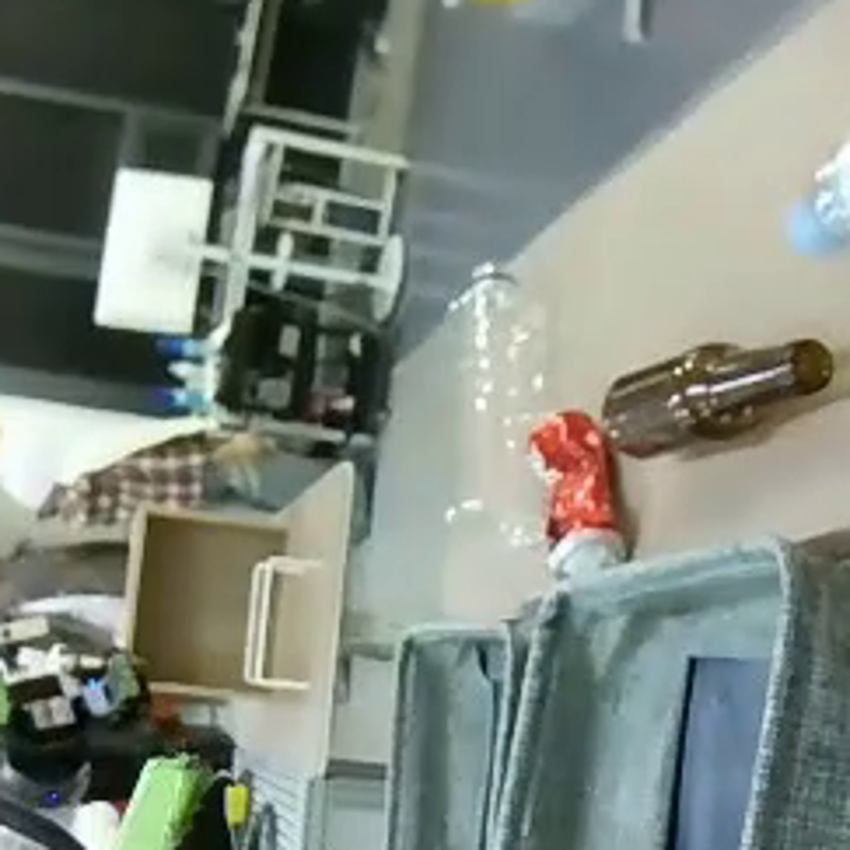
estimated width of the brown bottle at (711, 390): 5.2 centimeters
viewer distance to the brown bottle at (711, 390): 65.8 centimeters
